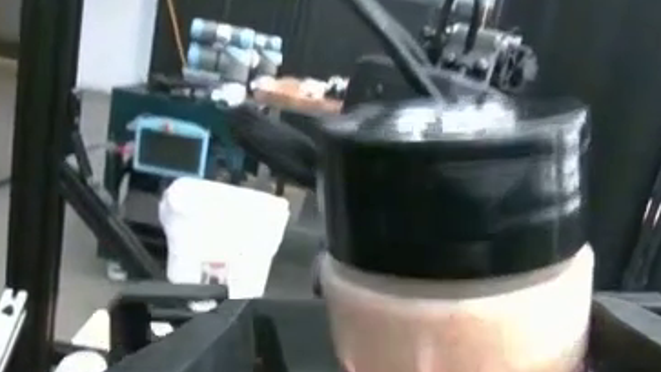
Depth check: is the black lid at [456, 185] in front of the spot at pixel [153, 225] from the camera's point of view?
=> Yes
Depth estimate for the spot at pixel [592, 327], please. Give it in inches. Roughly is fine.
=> 4 in
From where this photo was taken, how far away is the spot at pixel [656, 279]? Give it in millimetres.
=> 1187 mm
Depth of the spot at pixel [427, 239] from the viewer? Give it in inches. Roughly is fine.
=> 3 in
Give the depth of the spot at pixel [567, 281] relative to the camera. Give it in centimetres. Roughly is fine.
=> 8 cm
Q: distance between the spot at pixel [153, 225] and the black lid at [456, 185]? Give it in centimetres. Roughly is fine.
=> 260 cm
